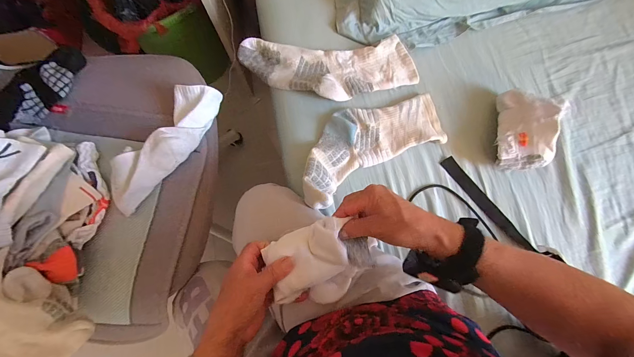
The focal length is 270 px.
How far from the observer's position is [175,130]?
1.528 feet

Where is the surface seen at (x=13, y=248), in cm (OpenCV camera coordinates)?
(-43.8, 10.1, 38.5)

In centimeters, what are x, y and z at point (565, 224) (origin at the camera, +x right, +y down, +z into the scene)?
(45.2, 8.4, 48.5)

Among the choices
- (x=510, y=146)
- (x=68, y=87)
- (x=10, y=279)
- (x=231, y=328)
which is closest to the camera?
(x=231, y=328)

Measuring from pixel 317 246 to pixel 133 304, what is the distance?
0.353 metres

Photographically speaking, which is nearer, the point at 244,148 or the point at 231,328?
the point at 231,328

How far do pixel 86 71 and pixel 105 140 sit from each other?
156 millimetres

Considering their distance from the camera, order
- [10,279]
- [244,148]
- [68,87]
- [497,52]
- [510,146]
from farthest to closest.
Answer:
1. [244,148]
2. [497,52]
3. [68,87]
4. [510,146]
5. [10,279]

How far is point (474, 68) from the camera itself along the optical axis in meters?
0.569

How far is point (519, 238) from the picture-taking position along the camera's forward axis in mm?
479

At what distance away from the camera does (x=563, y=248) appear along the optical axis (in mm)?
473

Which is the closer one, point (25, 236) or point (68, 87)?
point (25, 236)

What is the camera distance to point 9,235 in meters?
0.382

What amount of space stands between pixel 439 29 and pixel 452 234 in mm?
514

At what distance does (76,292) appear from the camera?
1.436 feet

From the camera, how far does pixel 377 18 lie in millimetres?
552

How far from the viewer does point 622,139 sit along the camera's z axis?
0.538 metres

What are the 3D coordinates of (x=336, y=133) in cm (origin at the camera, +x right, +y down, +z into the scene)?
(3.7, -8.4, 49.9)

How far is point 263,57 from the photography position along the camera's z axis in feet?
1.781

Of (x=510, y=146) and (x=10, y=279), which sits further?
(x=510, y=146)

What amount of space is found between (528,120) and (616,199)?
0.779 ft

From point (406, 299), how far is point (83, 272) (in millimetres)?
512

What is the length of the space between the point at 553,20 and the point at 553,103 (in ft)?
0.953
